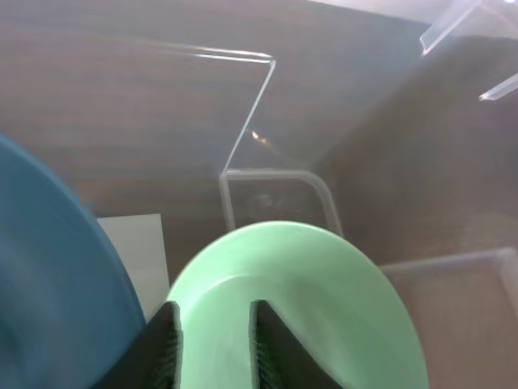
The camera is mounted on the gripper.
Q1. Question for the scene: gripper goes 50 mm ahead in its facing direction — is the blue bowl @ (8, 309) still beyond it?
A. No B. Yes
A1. A

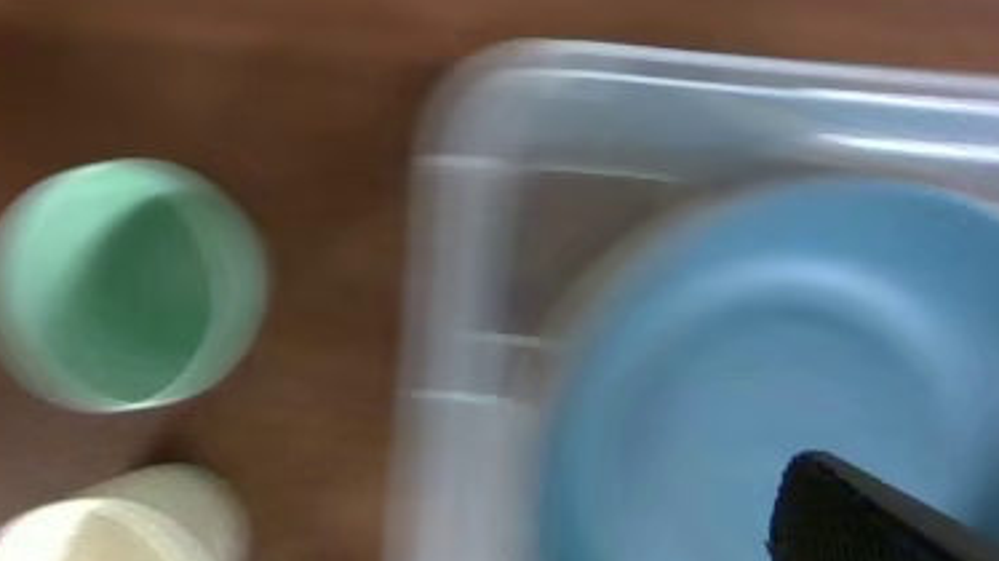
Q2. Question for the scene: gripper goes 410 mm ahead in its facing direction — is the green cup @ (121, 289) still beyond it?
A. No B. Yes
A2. A

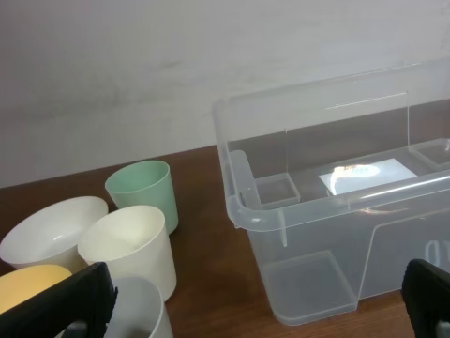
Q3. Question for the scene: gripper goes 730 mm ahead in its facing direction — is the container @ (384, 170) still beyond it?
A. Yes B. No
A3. B

